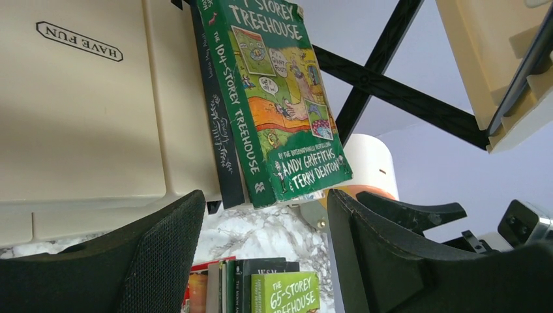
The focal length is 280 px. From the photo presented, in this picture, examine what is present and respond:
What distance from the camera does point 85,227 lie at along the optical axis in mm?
315

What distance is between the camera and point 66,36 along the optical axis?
150 mm

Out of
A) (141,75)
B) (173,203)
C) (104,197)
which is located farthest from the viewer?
(141,75)

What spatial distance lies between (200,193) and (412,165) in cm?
83.5

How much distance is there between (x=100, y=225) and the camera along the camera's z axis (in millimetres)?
329

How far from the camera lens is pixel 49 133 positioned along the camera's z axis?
0.129 metres

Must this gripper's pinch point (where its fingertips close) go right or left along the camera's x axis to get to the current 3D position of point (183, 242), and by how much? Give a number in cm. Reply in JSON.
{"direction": "left", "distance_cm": 3.1}

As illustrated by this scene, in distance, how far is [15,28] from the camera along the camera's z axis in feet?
0.430

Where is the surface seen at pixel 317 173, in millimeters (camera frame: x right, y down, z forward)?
(33, 11, 240)

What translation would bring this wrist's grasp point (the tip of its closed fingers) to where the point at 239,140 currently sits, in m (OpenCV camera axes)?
(-0.021, -0.032, 0.052)

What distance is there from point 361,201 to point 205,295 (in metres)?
0.260

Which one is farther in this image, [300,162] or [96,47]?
[300,162]

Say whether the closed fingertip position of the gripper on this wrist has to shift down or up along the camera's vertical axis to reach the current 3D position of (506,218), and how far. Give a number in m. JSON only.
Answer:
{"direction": "down", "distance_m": 0.042}

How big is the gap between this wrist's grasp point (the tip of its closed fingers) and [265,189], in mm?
41

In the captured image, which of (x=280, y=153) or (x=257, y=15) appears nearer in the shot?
(x=280, y=153)

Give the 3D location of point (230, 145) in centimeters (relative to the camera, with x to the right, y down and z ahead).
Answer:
(-3.6, -1.1, 20.8)

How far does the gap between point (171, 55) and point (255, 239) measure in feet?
1.492

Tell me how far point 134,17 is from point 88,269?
19.5 cm

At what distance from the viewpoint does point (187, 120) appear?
8.07 inches

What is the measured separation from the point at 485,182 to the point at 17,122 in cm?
89.4

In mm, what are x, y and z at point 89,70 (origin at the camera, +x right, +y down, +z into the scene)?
(-105, -50, 155)

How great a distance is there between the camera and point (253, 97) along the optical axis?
0.667 feet

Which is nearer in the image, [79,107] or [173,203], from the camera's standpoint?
[173,203]

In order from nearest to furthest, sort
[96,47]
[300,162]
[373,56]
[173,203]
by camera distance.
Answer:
[173,203]
[96,47]
[300,162]
[373,56]

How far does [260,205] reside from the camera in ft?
0.629

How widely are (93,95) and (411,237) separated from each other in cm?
16.7

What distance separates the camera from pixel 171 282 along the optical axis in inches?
3.93
